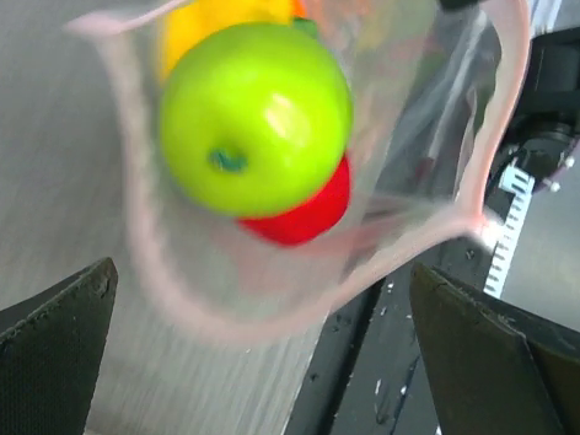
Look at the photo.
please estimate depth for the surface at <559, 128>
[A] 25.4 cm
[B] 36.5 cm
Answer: [B] 36.5 cm
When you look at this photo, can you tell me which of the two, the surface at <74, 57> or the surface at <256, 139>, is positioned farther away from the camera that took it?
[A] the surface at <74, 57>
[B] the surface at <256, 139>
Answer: [A] the surface at <74, 57>
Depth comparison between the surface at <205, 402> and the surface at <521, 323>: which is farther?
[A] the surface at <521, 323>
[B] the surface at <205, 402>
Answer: [B] the surface at <205, 402>
